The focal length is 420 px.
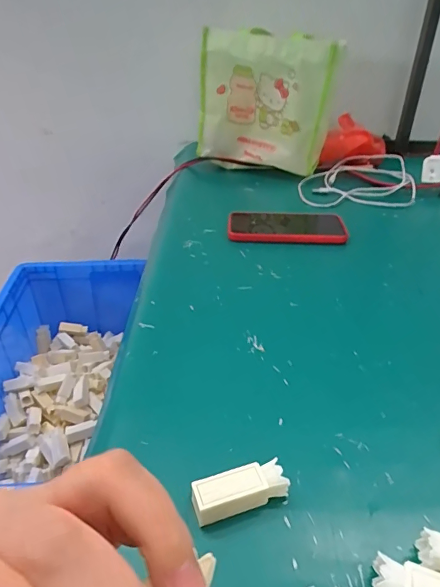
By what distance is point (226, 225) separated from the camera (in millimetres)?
624

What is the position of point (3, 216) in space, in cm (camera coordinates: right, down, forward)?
(-54.1, -19.1, 105.2)

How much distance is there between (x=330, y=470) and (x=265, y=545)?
7.1cm

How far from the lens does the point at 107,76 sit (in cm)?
57.3

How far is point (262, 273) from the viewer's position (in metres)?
0.512

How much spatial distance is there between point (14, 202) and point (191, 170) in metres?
0.464

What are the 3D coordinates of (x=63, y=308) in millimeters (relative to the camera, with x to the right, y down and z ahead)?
(-354, 35, 956)

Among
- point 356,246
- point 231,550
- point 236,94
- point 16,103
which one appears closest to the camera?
point 231,550

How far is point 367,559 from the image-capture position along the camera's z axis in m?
0.252

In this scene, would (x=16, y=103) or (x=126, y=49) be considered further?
(x=16, y=103)

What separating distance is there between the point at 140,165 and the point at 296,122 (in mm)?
415

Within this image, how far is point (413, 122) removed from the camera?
2.846 ft

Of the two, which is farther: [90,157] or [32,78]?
[90,157]

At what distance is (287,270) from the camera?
0.526 meters

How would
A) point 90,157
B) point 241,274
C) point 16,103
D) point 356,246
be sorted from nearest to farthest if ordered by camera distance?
point 241,274 → point 356,246 → point 16,103 → point 90,157

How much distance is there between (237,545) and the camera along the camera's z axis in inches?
10.16

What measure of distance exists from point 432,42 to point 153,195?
1.973 feet

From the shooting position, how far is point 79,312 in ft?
3.172

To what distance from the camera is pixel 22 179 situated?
923 millimetres

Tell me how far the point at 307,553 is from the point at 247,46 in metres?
0.703

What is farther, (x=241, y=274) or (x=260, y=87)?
(x=260, y=87)

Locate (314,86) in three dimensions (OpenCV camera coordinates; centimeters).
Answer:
(15.0, -33.0, 67.0)

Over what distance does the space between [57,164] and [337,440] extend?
32.21 inches
